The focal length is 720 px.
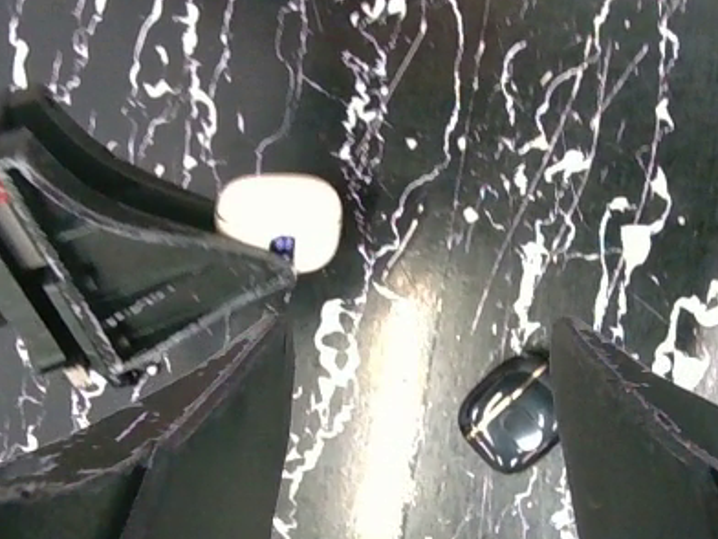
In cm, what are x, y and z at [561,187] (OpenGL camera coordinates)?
(9.7, 3.9, -33.6)

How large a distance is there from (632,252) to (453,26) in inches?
5.67

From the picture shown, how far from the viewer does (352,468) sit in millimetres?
379

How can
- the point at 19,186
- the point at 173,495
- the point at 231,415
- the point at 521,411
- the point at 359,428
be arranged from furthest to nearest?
the point at 359,428 > the point at 521,411 > the point at 19,186 > the point at 231,415 > the point at 173,495

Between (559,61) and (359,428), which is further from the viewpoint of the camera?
(359,428)

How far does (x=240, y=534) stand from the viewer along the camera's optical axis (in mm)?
113

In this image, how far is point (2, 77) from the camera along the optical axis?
47.5 cm

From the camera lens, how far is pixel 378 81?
1.225 feet

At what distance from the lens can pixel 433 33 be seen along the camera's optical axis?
1.187ft

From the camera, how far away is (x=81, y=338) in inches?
11.18

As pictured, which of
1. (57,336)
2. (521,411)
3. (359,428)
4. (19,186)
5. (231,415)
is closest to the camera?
(231,415)

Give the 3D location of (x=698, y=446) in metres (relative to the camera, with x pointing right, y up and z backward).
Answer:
(0.038, -0.020, -0.078)

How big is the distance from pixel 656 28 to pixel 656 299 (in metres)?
0.126

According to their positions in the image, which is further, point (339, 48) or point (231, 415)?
point (339, 48)

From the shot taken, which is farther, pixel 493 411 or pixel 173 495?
pixel 493 411

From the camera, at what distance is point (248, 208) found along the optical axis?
306 millimetres

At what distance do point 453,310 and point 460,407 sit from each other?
0.158ft

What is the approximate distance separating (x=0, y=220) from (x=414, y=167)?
0.622ft

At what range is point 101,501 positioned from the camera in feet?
0.221

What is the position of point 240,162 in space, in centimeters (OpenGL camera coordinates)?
(-6.5, 6.0, -40.5)

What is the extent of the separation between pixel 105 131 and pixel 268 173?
11.6 cm

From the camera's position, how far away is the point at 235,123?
16.03 inches

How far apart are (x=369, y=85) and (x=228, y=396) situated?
29.4 centimetres
